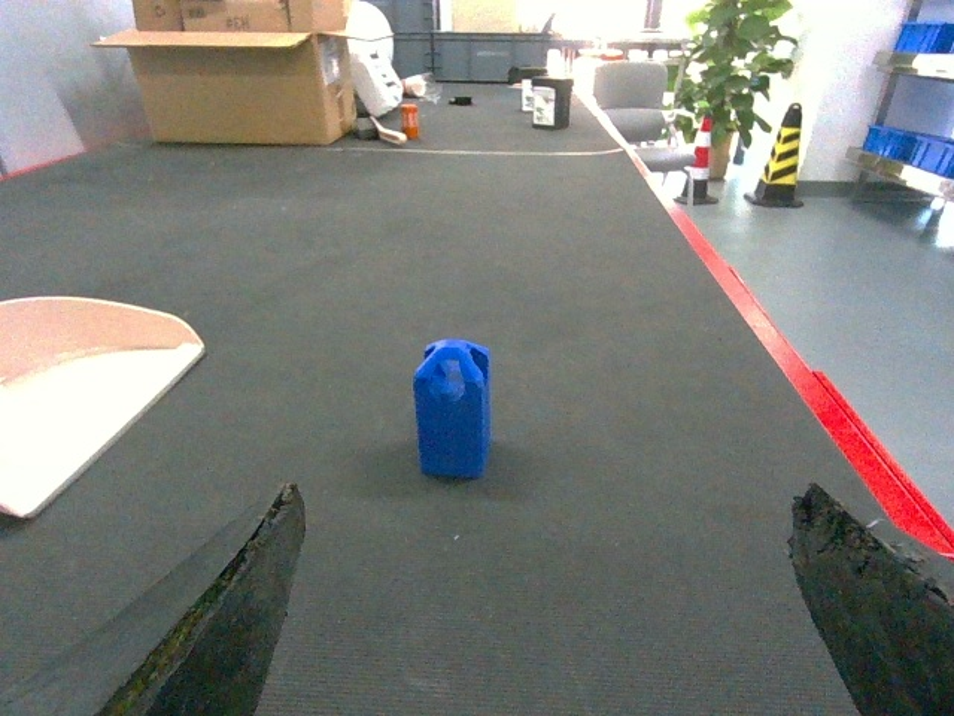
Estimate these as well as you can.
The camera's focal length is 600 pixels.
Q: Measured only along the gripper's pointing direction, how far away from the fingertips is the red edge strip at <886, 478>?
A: about 26 cm
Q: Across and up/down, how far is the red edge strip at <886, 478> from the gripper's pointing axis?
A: right 27 cm; down 21 cm
